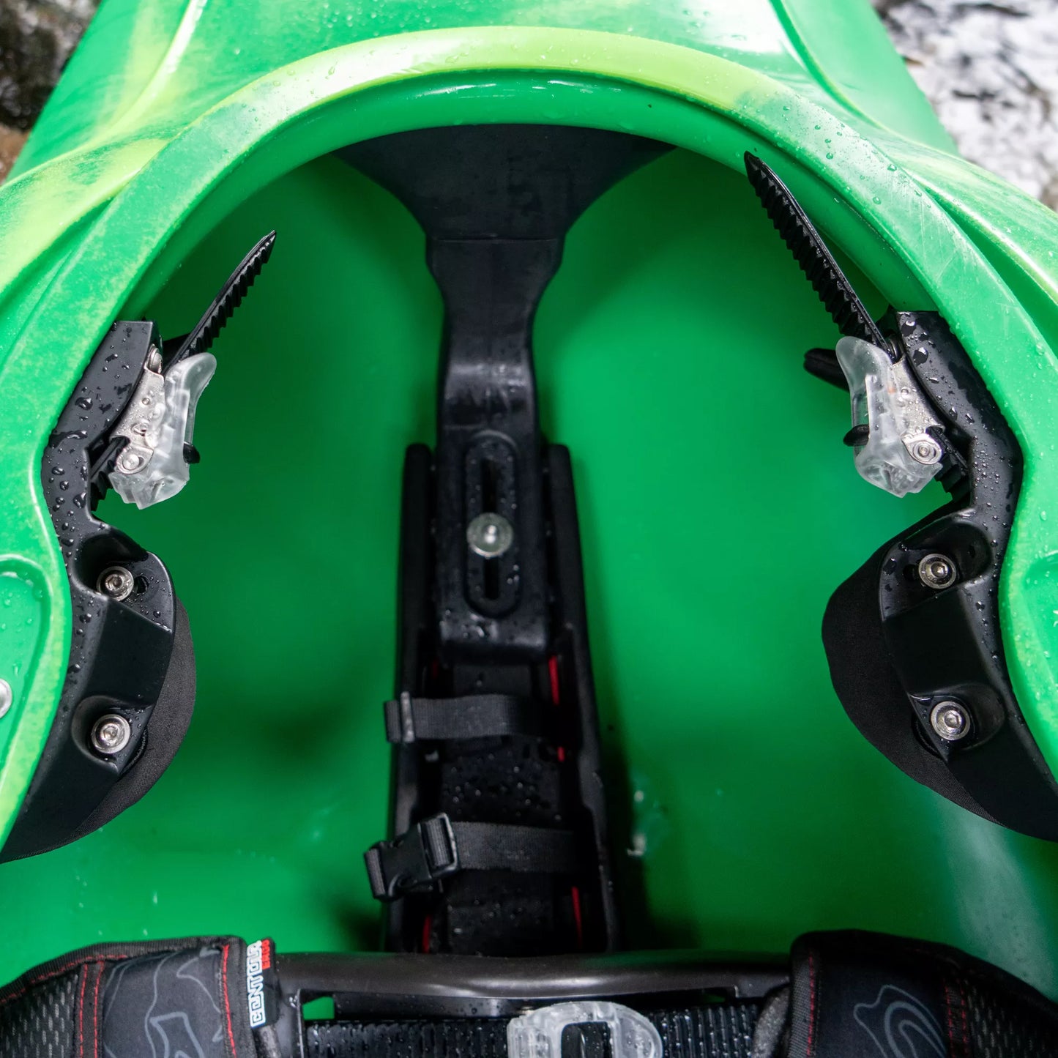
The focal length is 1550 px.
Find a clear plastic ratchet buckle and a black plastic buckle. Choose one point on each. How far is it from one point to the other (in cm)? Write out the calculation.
Clear plastic ratchet buckle: pixel (889, 420), depth ~ 68.3 cm
Black plastic buckle: pixel (413, 859), depth ~ 88.4 cm
Difference in the image plane ~ 32.6 cm
Depth difference = 88.4 - 68.3 = 20.1 cm
Distance = sqrt(difference in the image plane**2 + depth difference**2) = sqrt(32.6**2 + 20.1**2) = 38.3 cm
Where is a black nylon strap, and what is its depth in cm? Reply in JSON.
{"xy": [463, 853], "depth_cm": 88.5}
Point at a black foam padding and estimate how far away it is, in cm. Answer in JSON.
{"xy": [878, 684], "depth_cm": 71.4}
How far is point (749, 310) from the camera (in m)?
0.968
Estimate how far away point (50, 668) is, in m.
0.626
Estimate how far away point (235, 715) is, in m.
0.944
